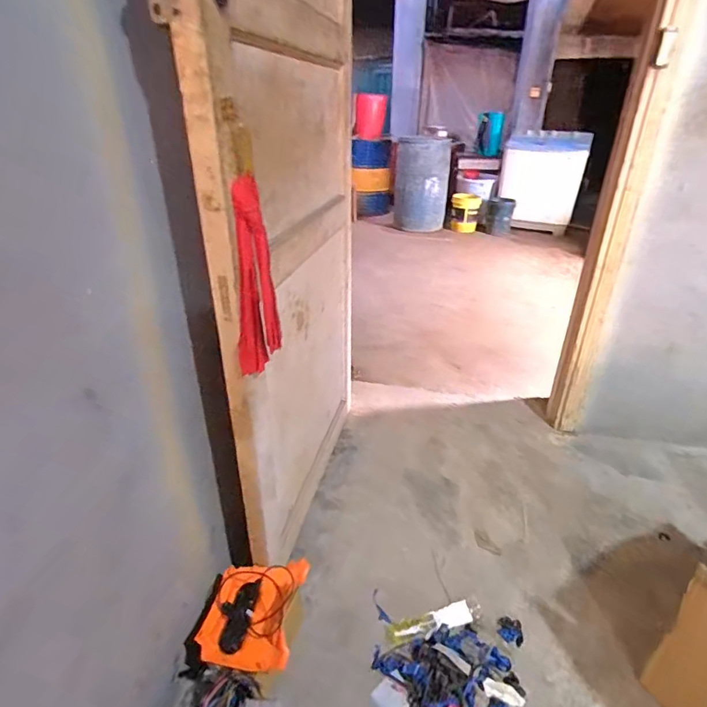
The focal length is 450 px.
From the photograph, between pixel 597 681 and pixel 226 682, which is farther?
pixel 597 681

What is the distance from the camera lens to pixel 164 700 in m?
0.853

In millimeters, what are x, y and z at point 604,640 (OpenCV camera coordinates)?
(582, 665, 1046)

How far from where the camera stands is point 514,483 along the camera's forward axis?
1441 millimetres

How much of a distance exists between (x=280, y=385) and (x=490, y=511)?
77.3 cm

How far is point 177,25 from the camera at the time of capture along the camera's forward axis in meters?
0.588

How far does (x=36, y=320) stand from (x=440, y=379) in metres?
1.970

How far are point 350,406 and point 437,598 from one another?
770 millimetres

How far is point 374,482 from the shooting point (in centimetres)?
140.6

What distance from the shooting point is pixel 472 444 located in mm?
1585

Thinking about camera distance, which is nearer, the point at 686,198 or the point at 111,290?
the point at 111,290

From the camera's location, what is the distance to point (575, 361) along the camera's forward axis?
1558 mm

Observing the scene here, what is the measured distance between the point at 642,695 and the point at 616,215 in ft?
3.920

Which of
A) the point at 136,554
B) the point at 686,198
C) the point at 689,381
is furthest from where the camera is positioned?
the point at 689,381

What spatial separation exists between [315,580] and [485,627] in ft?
1.380

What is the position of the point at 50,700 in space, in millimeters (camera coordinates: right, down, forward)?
(-394, 452, 587)

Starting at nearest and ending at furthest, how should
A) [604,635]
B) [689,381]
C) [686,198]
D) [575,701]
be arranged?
[575,701] < [604,635] < [686,198] < [689,381]

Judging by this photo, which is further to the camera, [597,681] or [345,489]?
[345,489]

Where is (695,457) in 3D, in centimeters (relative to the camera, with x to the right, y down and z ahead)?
(120.7, 36.8, 159.3)

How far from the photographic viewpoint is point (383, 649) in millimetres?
1000

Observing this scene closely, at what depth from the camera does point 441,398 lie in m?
1.814

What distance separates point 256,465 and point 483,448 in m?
0.922

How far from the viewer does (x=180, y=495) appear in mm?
867
